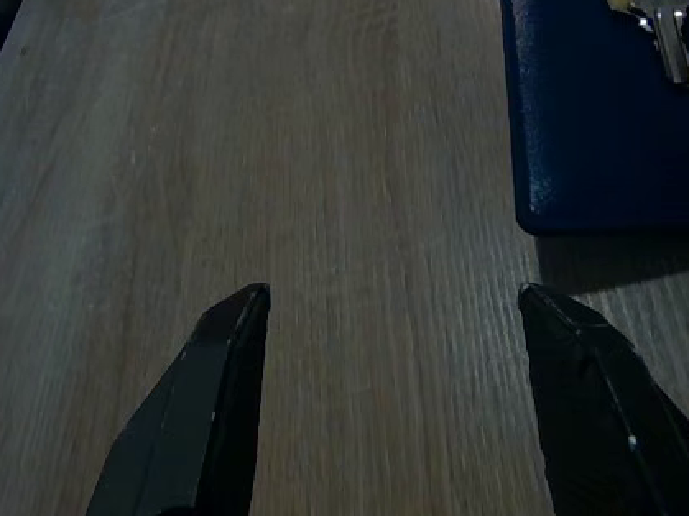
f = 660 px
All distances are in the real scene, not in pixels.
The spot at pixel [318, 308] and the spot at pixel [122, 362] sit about 8.2 cm from each other.
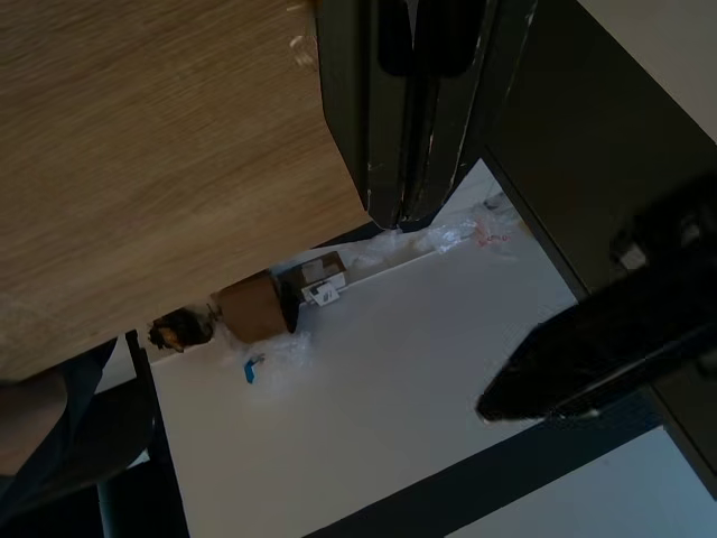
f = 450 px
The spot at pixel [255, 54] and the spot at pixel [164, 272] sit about 21.0 cm from each other.
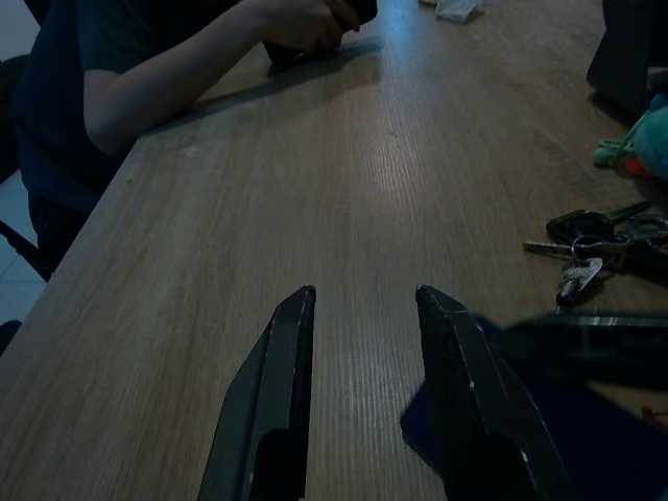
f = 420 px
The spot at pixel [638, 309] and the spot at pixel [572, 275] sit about 4.0 cm from each other.
